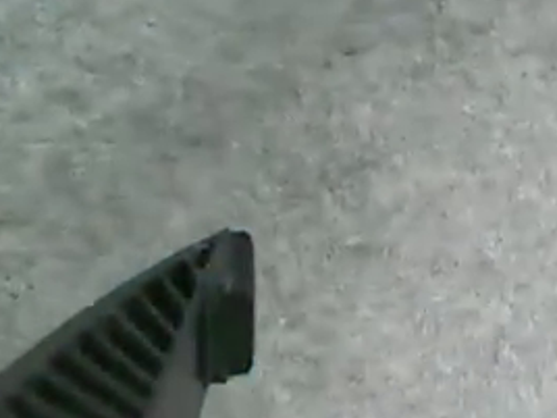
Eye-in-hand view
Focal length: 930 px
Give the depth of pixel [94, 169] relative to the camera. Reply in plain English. Roughly 0.270 metres.
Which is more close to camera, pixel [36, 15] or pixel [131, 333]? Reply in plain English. The nearer one is pixel [131, 333].
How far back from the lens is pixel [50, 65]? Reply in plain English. It's roughly 0.265 metres from the lens.
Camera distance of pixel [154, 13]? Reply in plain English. That's 0.272 metres.
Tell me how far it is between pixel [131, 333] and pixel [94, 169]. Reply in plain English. My estimate is 0.166 metres.
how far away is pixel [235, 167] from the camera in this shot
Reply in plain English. Pixel [235, 167] sits about 0.280 metres away.
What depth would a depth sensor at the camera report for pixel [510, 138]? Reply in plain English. Pixel [510, 138] sits about 0.303 metres away.
